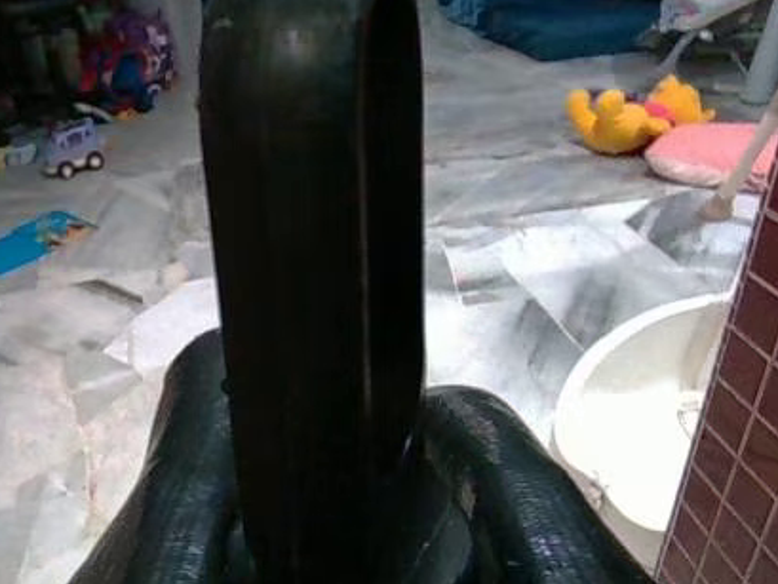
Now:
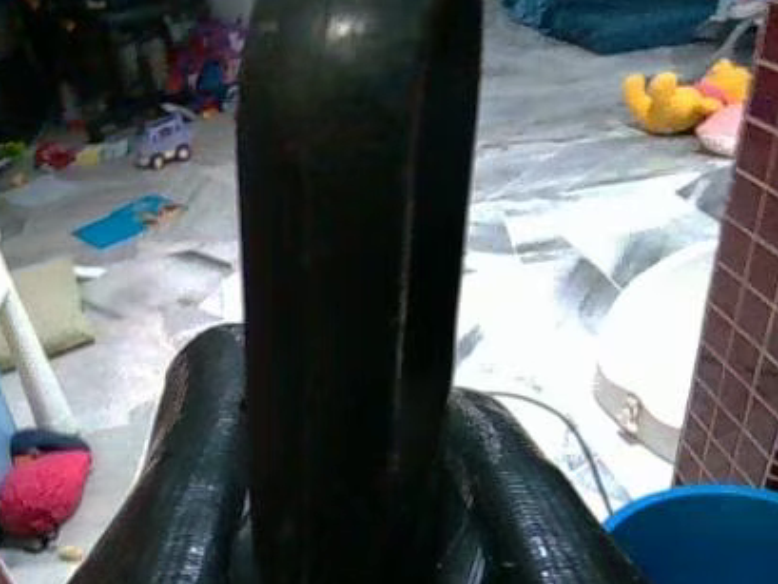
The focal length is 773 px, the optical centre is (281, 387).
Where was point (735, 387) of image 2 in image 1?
[733, 528]
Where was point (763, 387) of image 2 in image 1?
[774, 540]
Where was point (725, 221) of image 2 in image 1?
[727, 330]
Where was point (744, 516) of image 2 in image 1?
out of view
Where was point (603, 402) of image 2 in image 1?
hidden
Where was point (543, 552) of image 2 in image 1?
on the gripper
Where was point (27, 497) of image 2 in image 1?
out of view
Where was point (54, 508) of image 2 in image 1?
out of view
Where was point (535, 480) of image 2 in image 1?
on the gripper
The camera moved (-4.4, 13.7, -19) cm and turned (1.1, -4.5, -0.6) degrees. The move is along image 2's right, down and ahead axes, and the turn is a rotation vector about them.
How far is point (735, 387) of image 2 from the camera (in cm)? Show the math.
Same point in image 1: (733, 528)
Lens distortion: small
Corrected for the turn = (733, 528) rotated by (-1.1, 4.5, 0.6) degrees = (819, 556)
Disparity in y = 556 - 387 = 169 px
Pixels from centre = 556 - 387 = 169 px
Depth = (focal length × move down - pixels from centre × move ahead) / disparity = (773 × 13.7 - 169 × (-19)) / 169 = (10590.1 - (-3211)) / 169 = 13801.1 / 169 = 81.7 cm
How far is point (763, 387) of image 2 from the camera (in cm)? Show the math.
Same point in image 1: (774, 540)
Lens distortion: small
Corrected for the turn = (774, 540) rotated by (-1.1, 4.5, 0.6) degrees = (865, 570)
Disparity in y = 570 - 387 = 183 px
Pixels from centre = 570 - 387 = 183 px
Depth = (focal length × move down - pixels from centre × move ahead) / disparity = (773 × 13.7 - 183 × (-19)) / 183 = (10590.1 - (-3477)) / 183 = 14067.1 / 183 = 76.9 cm
